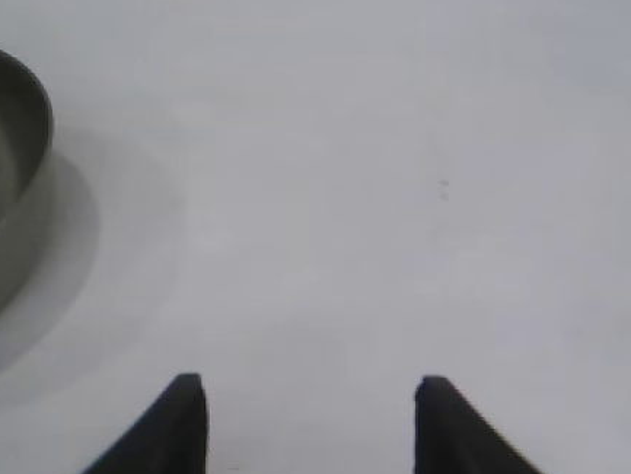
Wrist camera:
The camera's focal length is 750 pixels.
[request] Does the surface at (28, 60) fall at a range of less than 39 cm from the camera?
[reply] No.
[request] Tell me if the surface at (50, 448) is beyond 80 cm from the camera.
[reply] No.
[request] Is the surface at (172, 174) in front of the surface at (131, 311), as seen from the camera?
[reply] No.
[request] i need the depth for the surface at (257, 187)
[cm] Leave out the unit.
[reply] 46.4
